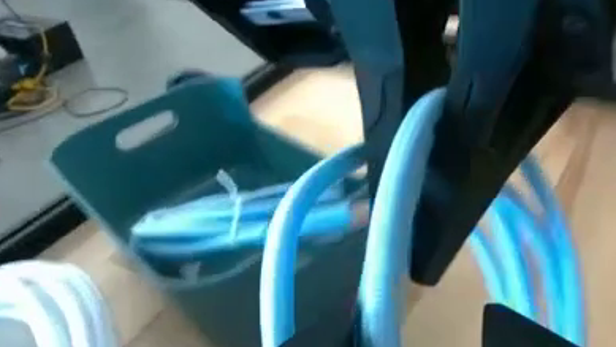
Input: Along the tool's pointing axis, how far past the tip is the blue-grey bin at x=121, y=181?
(A) 25 centimeters (B) 7 centimeters (C) 13 centimeters (D) 47 centimeters
Output: A
Input: Which side of the fingers is the blue-grey bin on, and how far over?
(A) right 19 centimeters (B) left 19 centimeters
Output: B
